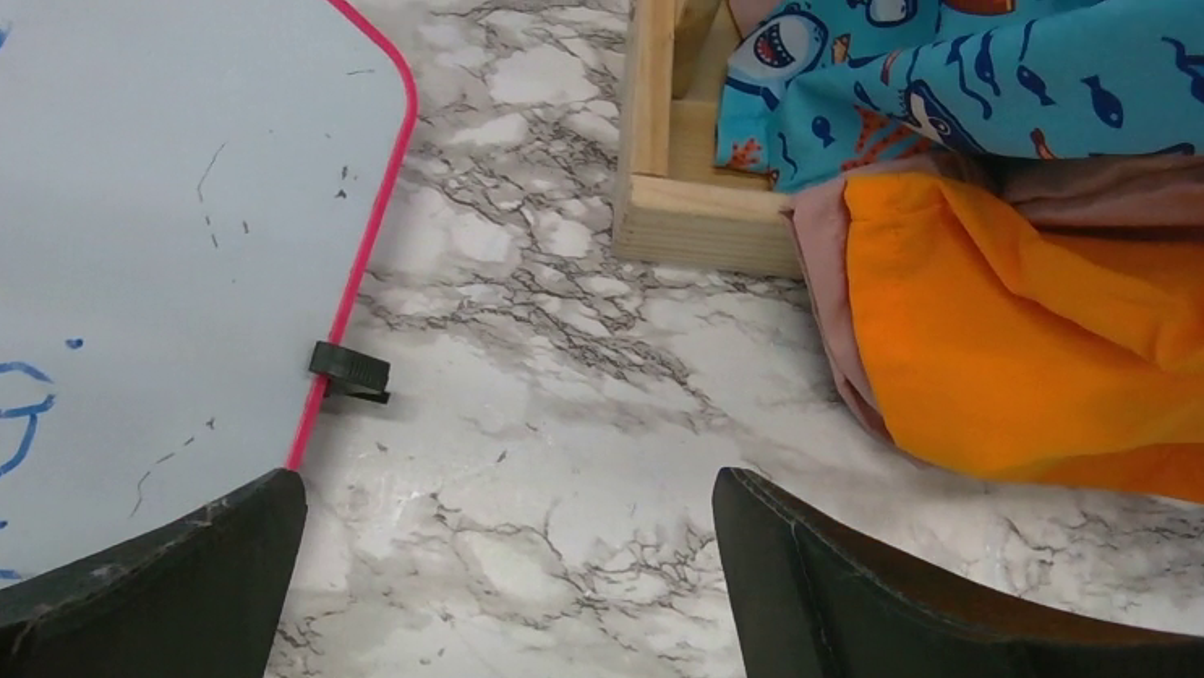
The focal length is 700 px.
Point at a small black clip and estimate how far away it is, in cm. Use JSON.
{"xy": [355, 372], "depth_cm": 28.5}
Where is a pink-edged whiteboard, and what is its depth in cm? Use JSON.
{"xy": [127, 153], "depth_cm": 23.4}
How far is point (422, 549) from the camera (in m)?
0.313
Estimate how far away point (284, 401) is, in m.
0.278
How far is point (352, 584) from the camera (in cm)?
30.7
